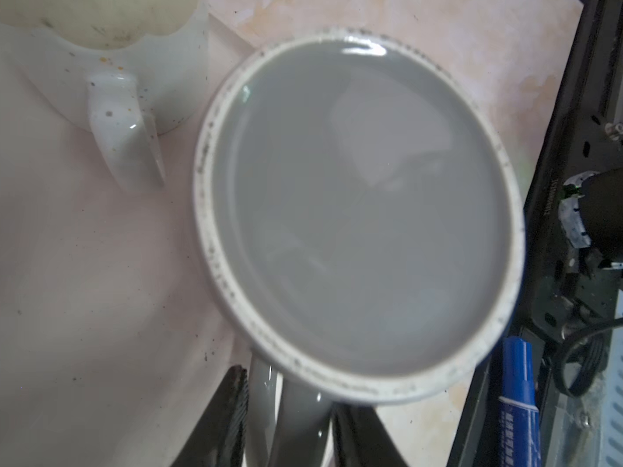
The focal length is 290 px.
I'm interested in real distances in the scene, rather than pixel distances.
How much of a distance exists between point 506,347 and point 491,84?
0.200 meters

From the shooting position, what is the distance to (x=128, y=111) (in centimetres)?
10.0

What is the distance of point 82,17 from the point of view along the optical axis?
81mm

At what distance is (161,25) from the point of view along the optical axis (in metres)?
0.097

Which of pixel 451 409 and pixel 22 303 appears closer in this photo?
pixel 22 303

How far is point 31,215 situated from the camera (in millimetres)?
129

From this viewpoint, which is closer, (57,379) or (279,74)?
(279,74)

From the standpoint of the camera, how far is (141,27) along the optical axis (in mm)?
92

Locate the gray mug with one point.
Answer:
(356, 212)

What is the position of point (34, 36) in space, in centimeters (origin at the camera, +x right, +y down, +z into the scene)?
(-9.0, -5.9, 8.4)

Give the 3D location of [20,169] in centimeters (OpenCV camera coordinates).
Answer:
(-14.3, -3.0, 13.0)

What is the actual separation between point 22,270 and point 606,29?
0.544m

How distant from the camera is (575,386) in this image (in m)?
0.215

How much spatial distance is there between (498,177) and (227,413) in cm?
8.4

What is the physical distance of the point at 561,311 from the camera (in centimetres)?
22.1

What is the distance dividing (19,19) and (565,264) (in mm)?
322

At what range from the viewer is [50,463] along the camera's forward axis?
0.120 meters

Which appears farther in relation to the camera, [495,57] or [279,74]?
[495,57]
